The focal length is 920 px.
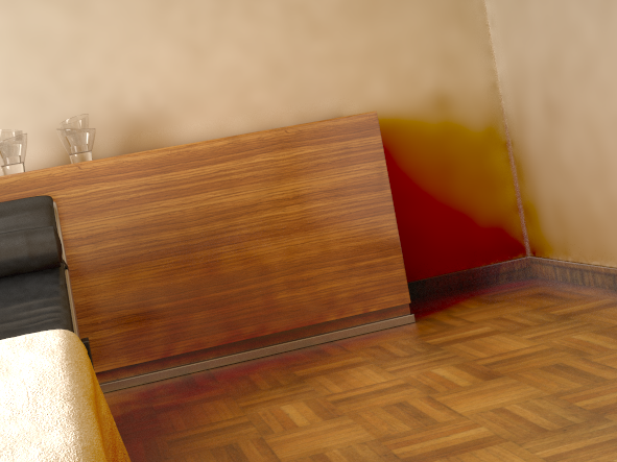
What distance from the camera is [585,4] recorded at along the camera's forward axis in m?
3.62

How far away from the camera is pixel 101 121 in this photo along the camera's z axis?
156 inches

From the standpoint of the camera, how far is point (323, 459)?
2.43 meters

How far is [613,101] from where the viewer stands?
11.8ft

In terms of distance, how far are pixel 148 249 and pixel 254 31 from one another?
1.17 meters

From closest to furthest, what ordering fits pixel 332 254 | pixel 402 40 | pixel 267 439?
1. pixel 267 439
2. pixel 332 254
3. pixel 402 40

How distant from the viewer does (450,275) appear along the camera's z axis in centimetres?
440

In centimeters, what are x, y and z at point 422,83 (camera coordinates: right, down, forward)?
(53, -69, 433)

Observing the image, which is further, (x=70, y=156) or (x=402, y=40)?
(x=402, y=40)

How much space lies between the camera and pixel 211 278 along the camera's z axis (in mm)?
3668

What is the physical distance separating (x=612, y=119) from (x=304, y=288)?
138cm

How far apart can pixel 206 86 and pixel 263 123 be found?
12.2 inches

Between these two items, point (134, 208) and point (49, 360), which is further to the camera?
point (134, 208)

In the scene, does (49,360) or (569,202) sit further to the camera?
(569,202)

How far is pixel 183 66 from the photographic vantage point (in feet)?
13.3

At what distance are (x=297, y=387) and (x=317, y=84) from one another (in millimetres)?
1575

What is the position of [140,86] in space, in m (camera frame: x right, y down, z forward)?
(-0.74, -0.64, 4.00)

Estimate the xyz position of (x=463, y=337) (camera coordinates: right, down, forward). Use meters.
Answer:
(0.57, 0.39, 3.50)

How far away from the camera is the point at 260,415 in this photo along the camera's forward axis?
292cm

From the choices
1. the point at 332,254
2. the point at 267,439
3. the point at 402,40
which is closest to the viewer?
the point at 267,439

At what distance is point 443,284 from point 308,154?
106 centimetres

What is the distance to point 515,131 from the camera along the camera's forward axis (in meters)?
4.38

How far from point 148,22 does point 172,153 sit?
745 mm
